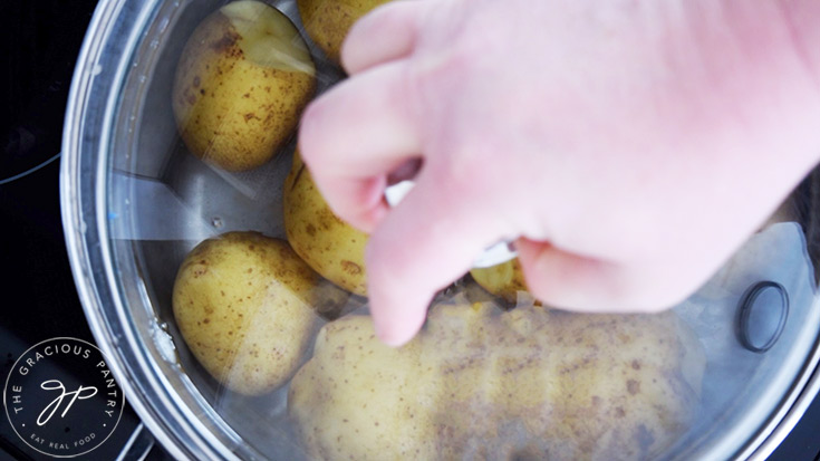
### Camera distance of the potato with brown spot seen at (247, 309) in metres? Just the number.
0.398

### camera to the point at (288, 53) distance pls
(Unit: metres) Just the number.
0.390

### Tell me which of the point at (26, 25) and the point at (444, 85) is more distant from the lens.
point at (26, 25)

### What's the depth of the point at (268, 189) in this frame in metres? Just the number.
0.399

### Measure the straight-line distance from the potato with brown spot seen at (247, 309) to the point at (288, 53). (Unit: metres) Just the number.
0.092

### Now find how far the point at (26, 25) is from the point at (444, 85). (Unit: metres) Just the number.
0.237

